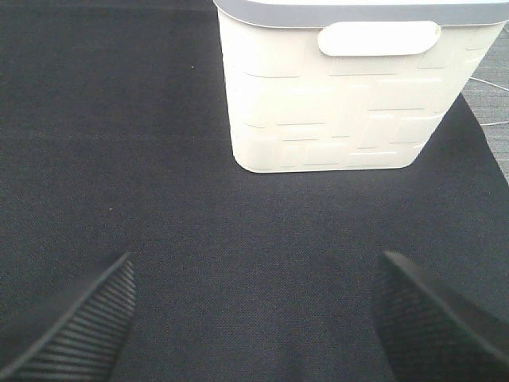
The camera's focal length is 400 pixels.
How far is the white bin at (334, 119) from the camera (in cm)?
32.8
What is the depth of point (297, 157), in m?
0.393
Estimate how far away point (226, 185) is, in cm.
40.2
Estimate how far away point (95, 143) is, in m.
0.426
